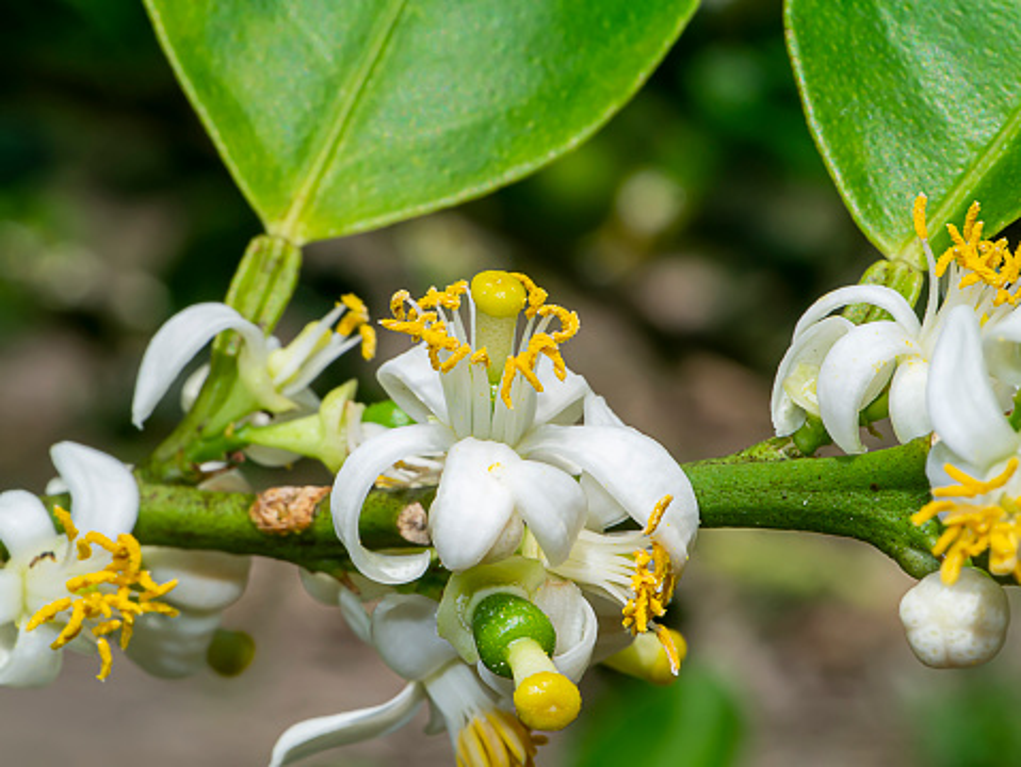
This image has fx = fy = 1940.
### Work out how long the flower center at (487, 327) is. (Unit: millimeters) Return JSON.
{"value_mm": 11}

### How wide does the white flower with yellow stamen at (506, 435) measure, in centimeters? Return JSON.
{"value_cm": 2.1}

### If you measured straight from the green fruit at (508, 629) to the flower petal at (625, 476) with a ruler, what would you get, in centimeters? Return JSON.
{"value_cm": 1.1}

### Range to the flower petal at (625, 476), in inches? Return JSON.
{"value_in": 4.4}

